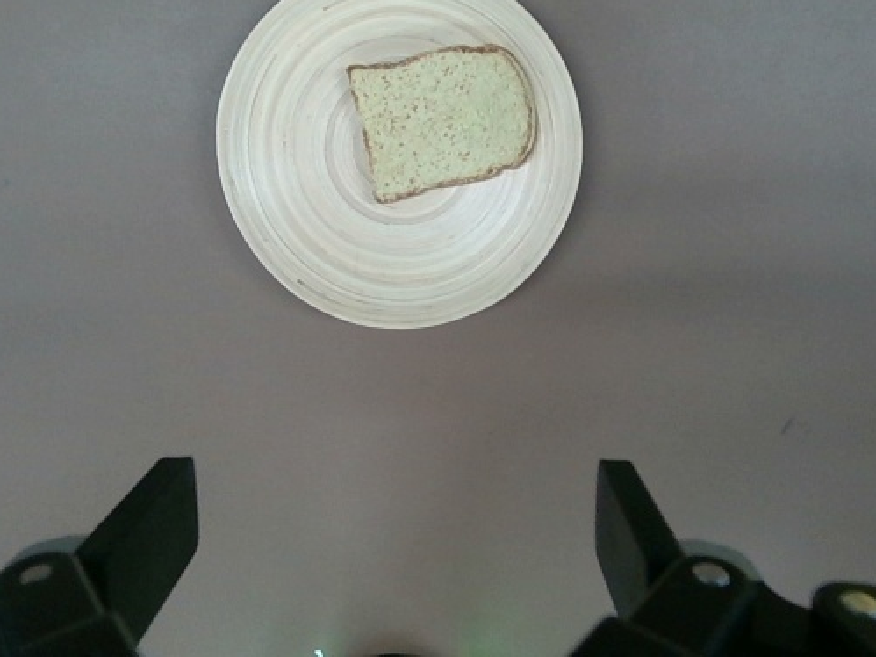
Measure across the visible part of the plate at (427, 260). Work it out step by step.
True span: about 30.4 cm
Opposite edges: (216, 144), (581, 144)
Apparent span = 581 - 216 = 365 px
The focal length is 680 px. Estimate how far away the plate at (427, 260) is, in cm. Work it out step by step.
Distance = focal length * true span / apparent span = 680 * 30.4 / 365 = 56.6 cm
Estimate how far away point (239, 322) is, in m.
0.633
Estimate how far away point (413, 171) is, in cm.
57.4
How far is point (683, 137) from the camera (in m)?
0.595
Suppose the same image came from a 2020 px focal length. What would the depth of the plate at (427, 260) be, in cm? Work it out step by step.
Distance = focal length * true span / apparent span = 2020 * 30.4 / 365 = 168.2 cm
